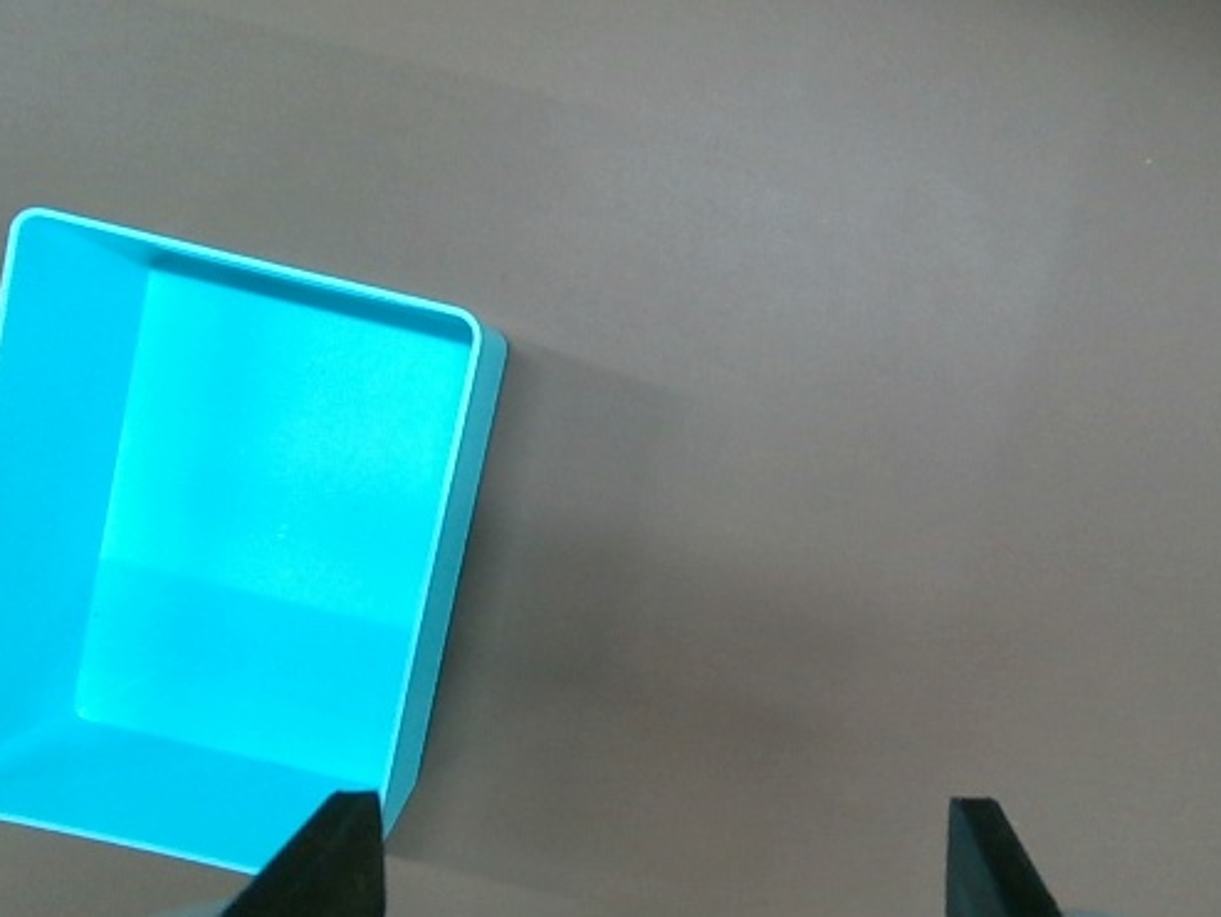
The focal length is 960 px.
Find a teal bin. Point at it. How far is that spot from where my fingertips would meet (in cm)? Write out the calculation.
Where the fingertips would meet: pixel (669, 817), depth ≈ 16.4 cm
Teal bin: pixel (223, 480), depth ≈ 59.1 cm
Forward = object depth − fingertip depth = 59.1 − 16.4 = 42.7 cm
Right of the fingertips ≈ -30.3 cm
Down from the fingertips ≈ -4.7 cm
Straight-line distance = √(forward² + right² + down²) = √(42.7² + (-30.3)² + (-4.7)²) = 52.6 cm
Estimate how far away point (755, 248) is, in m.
0.580
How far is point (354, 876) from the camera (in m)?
0.140
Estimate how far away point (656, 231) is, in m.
0.579
